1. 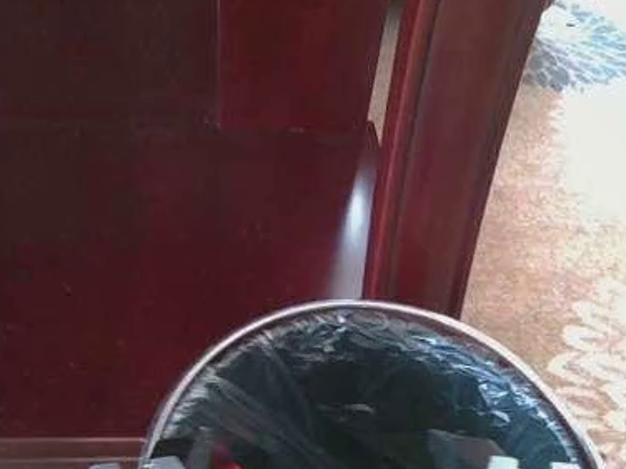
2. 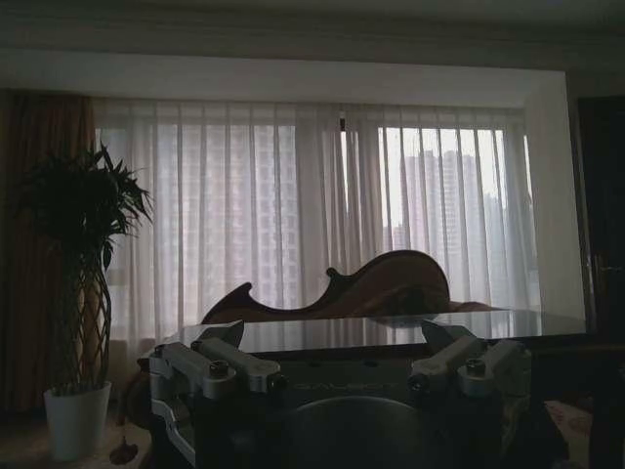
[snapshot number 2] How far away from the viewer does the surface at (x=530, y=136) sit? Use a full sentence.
The surface at (x=530, y=136) is at a depth of 113.2 in.

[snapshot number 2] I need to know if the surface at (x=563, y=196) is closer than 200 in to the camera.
yep

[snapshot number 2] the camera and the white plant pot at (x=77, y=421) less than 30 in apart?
nope

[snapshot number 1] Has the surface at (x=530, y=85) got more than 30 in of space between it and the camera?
yep

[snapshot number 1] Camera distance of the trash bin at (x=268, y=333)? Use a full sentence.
The z-distance from the camera to the trash bin at (x=268, y=333) is 14.6 in.

